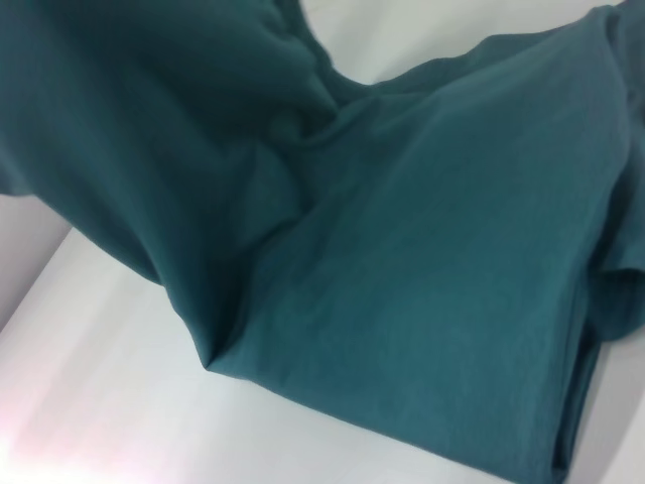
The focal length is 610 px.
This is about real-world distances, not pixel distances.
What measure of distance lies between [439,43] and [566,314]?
0.836 feet

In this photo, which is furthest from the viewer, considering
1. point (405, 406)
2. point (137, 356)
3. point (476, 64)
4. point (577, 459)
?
point (137, 356)

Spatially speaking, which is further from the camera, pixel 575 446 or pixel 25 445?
pixel 25 445

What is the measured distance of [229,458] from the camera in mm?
330

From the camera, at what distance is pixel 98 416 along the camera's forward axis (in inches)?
18.34

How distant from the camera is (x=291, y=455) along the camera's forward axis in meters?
0.298

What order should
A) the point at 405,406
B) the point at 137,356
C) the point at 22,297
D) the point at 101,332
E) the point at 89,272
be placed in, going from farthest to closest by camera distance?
the point at 22,297 > the point at 89,272 > the point at 101,332 > the point at 137,356 > the point at 405,406

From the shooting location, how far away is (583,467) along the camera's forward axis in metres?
0.201

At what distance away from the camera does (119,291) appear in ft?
1.932

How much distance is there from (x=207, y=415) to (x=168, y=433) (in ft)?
0.121

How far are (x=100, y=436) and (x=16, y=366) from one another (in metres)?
0.293

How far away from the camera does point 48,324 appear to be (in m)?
0.685

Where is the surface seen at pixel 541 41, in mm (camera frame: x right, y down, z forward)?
(119, -113, 343)

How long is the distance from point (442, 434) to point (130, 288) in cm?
40.5

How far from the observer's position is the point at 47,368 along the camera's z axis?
1.991 ft

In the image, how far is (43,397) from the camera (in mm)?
569

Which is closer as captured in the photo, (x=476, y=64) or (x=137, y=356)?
(x=476, y=64)

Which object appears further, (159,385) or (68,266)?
(68,266)

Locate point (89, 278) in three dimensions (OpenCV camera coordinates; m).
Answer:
(-0.263, 0.037, 0.677)

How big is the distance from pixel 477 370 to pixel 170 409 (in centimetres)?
23.0

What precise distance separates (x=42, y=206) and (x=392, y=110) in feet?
1.976

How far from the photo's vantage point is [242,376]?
355mm

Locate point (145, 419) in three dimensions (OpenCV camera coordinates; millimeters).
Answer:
(-123, 118, 413)
